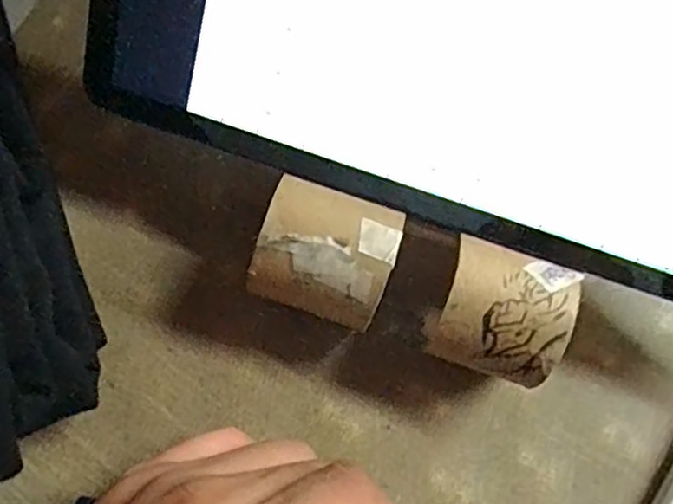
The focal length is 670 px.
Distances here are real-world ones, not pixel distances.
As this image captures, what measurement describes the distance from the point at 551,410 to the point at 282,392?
97 mm

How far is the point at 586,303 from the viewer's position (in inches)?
9.92

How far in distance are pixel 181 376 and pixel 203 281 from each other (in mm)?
35

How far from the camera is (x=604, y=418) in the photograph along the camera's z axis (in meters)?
0.244

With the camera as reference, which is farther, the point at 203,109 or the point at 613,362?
the point at 613,362

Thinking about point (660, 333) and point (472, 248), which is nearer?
point (472, 248)

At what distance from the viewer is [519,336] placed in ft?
0.678

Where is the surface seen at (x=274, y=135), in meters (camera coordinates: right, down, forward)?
(-0.020, -0.037, 0.212)

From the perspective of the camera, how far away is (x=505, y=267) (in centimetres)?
20.9

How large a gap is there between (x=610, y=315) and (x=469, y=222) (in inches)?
2.66

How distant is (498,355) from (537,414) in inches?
1.88

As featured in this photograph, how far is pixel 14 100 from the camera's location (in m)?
0.232

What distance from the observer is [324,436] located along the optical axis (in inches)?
9.31

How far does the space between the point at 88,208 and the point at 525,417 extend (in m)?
0.177

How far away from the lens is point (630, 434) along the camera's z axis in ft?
0.800

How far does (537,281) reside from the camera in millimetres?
209

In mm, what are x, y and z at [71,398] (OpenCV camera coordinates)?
(-83, 46, 210)

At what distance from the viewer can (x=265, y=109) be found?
20.9cm

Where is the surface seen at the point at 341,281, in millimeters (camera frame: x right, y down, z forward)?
(1, 9, 207)

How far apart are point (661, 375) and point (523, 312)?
80mm
